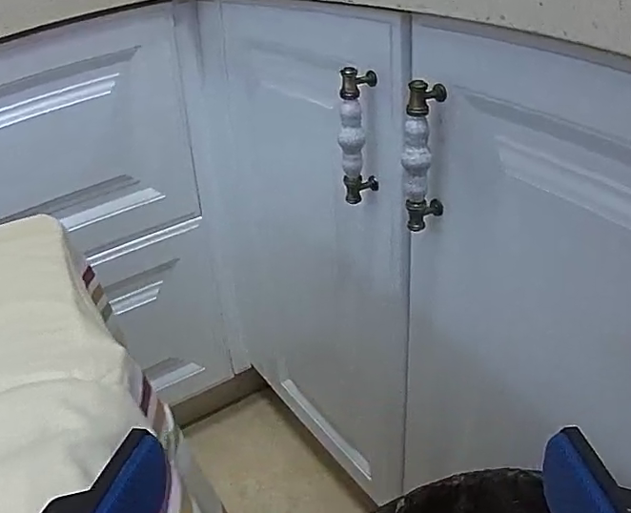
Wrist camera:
- the spot at column 590, row 110 vs the spot at column 25, row 447 farther: the spot at column 590, row 110
- farther object (the spot at column 415, row 244 | the spot at column 242, row 150): the spot at column 242, row 150
- the spot at column 211, row 307 camera depth: 922 mm
